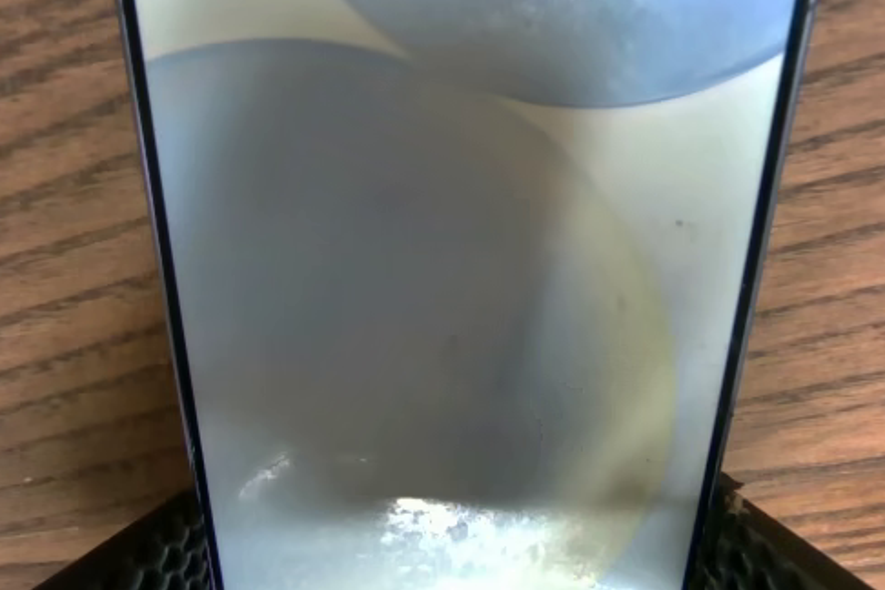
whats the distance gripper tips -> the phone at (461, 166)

5.8 cm

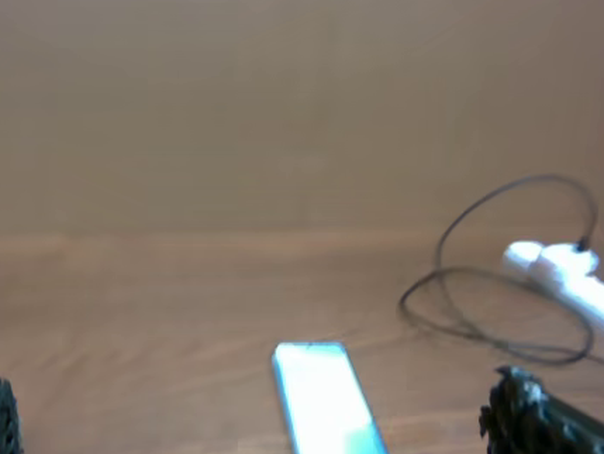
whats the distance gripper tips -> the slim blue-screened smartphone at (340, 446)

32.4 cm

